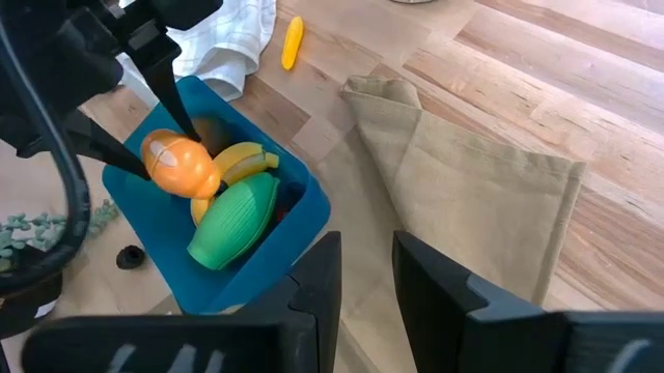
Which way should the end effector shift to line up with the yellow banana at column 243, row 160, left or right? left
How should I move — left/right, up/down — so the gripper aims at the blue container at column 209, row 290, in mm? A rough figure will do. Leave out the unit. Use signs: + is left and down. [+109, +107]
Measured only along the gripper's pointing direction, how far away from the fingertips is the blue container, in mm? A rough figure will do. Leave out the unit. 114
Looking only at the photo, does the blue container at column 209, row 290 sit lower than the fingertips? yes
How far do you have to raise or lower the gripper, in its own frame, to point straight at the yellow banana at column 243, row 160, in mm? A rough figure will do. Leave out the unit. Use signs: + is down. +25
